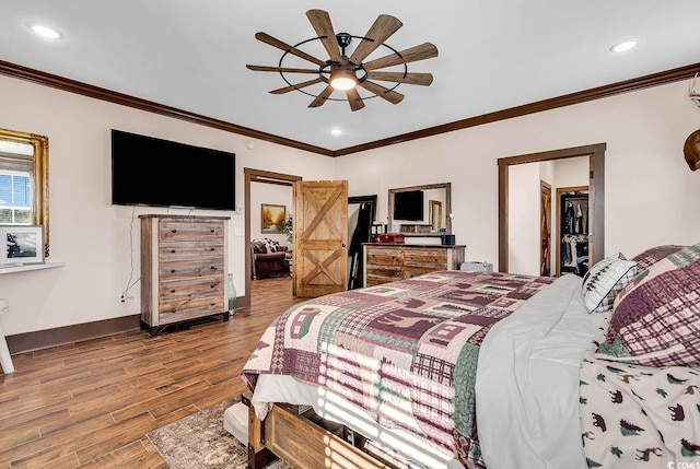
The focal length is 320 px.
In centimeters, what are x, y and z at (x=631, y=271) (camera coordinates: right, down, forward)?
(139, 18, 158)

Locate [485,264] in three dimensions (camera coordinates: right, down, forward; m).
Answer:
(1.72, 0.38, 4.07)

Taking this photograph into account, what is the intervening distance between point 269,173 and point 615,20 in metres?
4.31

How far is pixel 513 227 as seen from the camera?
5180 mm

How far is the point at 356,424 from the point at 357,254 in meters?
4.81

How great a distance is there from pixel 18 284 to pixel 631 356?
4502 mm

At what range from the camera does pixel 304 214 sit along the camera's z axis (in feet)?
17.9

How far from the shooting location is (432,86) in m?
3.41

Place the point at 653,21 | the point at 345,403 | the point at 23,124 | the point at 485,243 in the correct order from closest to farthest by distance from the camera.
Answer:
the point at 345,403
the point at 653,21
the point at 23,124
the point at 485,243

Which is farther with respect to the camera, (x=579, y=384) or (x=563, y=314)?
(x=563, y=314)

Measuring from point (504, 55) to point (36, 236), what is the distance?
4602 mm

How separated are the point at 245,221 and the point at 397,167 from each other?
8.45 feet

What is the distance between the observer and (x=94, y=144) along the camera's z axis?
3.48 metres

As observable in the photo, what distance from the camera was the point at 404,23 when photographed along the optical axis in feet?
7.77

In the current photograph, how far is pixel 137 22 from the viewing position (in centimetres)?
236

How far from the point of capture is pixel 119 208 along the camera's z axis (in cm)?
365

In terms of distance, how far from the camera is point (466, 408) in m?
0.96

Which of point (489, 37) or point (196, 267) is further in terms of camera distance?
point (196, 267)

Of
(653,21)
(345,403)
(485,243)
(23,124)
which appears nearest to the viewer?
(345,403)

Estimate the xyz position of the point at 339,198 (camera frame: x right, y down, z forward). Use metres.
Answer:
(-0.18, -0.61, 5.41)

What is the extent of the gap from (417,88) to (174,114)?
301cm

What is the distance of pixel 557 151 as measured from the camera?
3.73 meters

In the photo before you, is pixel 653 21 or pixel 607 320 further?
pixel 653 21
